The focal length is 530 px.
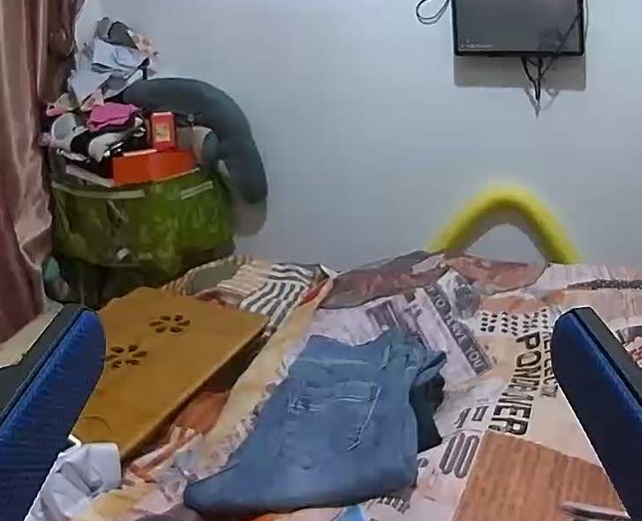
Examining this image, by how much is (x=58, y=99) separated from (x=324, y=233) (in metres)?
1.168

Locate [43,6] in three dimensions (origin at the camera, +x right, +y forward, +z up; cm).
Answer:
(-109.2, 169.5, 93.9)

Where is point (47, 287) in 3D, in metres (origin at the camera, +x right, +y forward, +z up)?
(-0.993, 1.771, -0.132)

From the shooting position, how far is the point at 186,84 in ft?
5.696

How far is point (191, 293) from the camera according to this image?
48.57 inches

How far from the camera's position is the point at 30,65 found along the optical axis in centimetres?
170.9

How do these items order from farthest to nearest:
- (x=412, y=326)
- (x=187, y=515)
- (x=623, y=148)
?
(x=623, y=148) → (x=412, y=326) → (x=187, y=515)

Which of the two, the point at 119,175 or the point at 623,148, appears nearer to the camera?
the point at 623,148

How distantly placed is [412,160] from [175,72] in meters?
0.992

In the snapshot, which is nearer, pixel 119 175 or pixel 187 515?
pixel 187 515

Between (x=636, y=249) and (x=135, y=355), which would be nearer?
(x=135, y=355)

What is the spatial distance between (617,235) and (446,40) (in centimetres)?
83.6

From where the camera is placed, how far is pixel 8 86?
5.316 feet

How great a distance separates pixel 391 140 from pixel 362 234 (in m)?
0.351

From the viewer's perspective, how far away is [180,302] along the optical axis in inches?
43.46

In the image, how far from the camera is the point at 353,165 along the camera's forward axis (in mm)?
1799

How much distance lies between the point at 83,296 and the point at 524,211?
1.705 m

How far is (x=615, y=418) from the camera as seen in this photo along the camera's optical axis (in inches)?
3.49

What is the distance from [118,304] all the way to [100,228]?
2.544ft

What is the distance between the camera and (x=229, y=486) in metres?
0.529

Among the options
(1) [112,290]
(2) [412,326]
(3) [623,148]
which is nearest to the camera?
(2) [412,326]

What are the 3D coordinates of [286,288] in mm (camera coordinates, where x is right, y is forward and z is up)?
(-77, 1209, -64)

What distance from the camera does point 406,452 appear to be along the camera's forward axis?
48.0 centimetres
